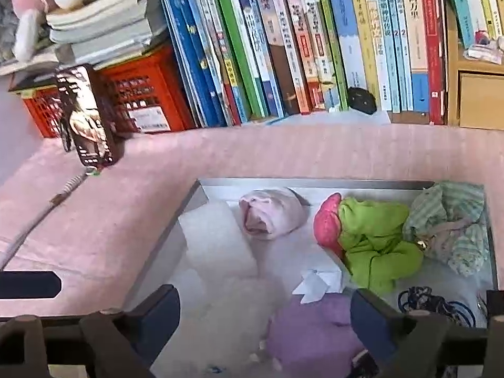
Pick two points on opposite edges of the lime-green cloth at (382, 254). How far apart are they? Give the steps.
Real size ≈ 7.0 cm
Edges: (366, 201), (393, 288)
Size in pixels = √((393 - 366)² + (288 - 201)²) = 91 px
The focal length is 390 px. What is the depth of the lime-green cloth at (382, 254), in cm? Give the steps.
Distance from the camera = focal length × real size / size in pixels = 390 × 7.0 / 91 = 30.0 cm
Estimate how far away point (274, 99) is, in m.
0.549
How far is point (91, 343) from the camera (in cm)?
7.4
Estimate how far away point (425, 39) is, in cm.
40.5
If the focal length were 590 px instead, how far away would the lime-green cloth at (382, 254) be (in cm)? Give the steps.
Distance from the camera = focal length × real size / size in pixels = 590 × 7.0 / 91 = 45.4 cm
